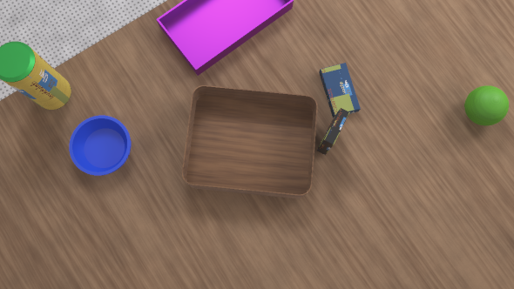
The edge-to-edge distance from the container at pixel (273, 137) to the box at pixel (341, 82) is 25mm.
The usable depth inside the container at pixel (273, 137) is 42mm.
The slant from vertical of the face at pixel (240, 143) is 90°.
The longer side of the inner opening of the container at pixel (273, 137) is 172mm.
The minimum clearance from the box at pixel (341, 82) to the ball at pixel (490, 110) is 147mm.
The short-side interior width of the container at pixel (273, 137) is 138mm.
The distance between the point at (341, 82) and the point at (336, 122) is 97mm.
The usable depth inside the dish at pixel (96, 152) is 22mm.
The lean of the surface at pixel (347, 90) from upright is 90°.
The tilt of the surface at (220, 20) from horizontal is 0°.
